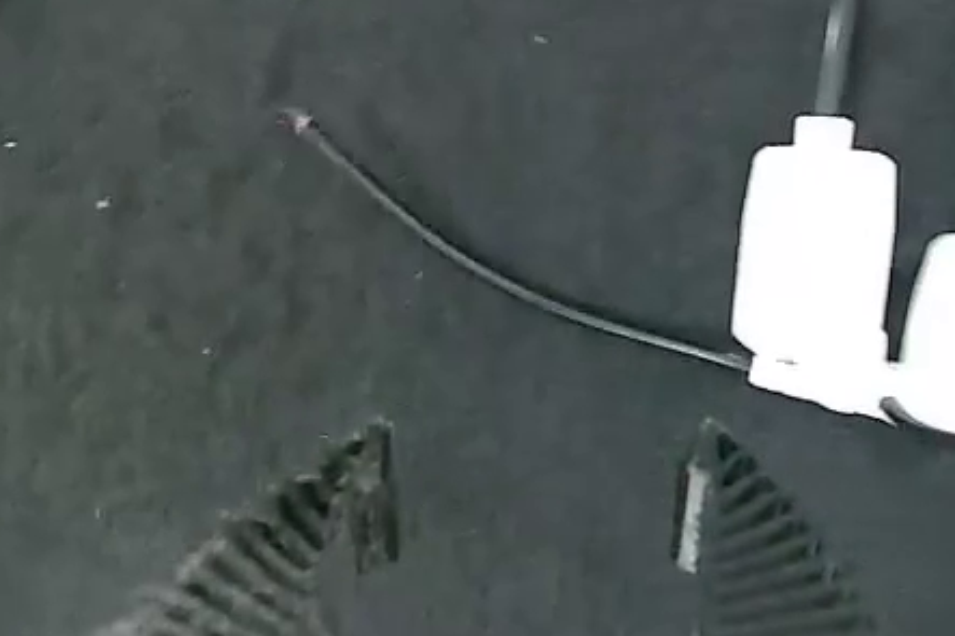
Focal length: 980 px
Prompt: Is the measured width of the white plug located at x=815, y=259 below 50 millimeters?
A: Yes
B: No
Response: A

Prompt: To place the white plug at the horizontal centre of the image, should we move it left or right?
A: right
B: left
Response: B

